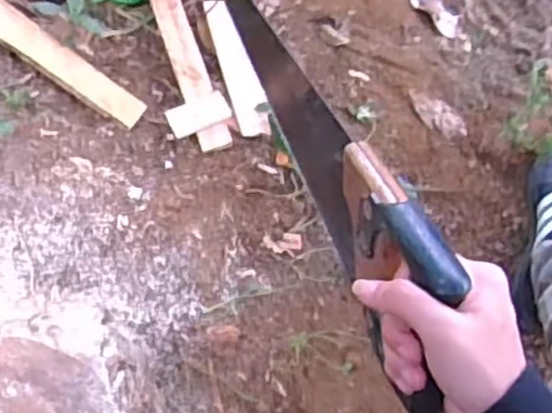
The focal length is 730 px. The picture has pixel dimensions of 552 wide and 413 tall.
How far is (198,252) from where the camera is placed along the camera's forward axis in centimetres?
77.6

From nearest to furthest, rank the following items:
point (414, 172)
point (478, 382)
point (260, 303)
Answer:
point (478, 382) → point (260, 303) → point (414, 172)

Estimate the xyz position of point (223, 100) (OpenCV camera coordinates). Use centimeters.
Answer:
(-6.4, -12.8, 90.8)

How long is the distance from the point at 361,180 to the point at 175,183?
15.85 inches

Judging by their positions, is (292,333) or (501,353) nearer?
(501,353)

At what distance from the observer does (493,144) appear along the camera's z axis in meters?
1.030

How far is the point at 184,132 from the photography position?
0.884 meters

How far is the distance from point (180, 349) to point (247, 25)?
0.312 m

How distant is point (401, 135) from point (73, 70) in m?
0.421

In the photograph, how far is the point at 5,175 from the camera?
0.740 m

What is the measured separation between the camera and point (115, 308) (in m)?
0.708

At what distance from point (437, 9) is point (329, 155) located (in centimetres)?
72.3

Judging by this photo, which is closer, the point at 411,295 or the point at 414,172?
the point at 411,295

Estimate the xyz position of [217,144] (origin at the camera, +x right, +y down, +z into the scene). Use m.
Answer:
(-0.071, -0.073, 0.887)

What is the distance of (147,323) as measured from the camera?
0.711m

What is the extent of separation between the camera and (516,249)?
99.9 cm

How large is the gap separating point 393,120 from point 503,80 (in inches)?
9.21

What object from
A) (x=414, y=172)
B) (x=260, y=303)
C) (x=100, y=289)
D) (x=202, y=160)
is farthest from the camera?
(x=414, y=172)

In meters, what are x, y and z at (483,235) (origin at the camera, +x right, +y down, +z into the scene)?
(0.277, 0.040, 0.974)

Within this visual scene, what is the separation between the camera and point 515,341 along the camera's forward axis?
40.6 cm

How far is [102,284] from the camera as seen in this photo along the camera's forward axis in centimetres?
71.3

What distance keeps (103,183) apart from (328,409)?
0.343 meters

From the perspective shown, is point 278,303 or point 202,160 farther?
point 202,160
